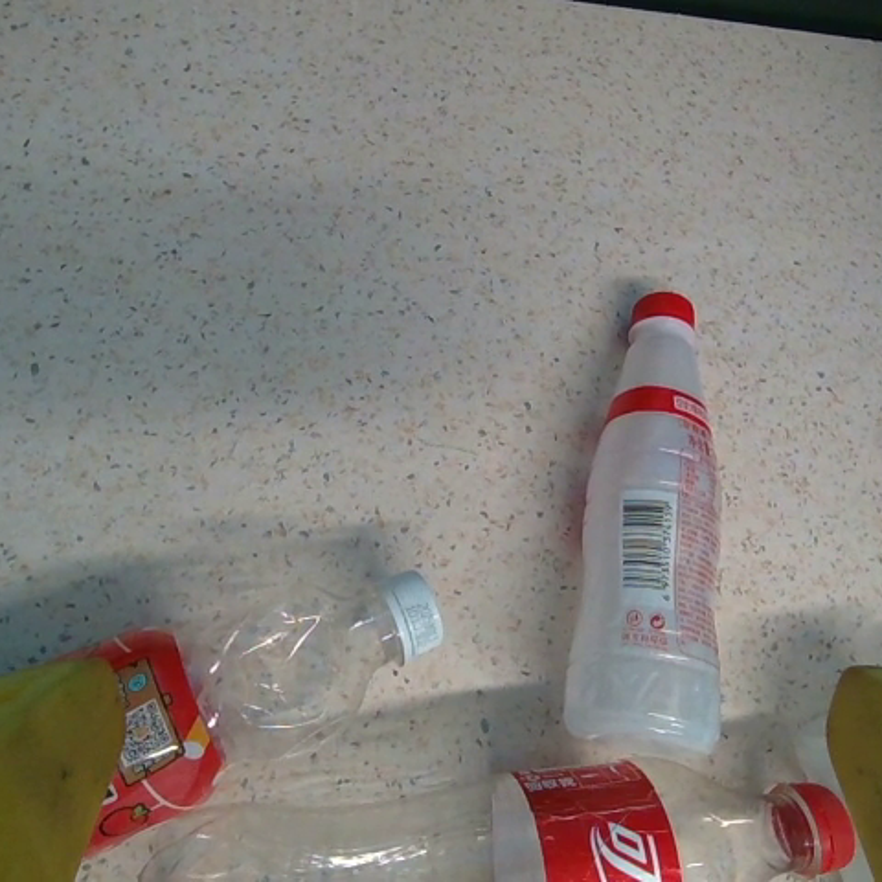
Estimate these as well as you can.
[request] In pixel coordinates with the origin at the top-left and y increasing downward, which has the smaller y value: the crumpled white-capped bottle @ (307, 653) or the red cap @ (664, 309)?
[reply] The red cap.
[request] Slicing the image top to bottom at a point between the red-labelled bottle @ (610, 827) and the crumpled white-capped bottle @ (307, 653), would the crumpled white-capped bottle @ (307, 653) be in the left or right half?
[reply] Left.
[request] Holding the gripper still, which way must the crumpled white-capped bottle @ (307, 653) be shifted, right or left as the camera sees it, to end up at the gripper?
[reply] Right.
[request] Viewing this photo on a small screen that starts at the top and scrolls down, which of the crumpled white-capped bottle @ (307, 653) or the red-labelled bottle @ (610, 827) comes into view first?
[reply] The crumpled white-capped bottle.
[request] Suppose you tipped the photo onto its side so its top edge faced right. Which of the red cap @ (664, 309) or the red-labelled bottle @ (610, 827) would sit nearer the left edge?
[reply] The red-labelled bottle.
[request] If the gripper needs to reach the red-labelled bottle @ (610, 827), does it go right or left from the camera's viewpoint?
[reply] Right.
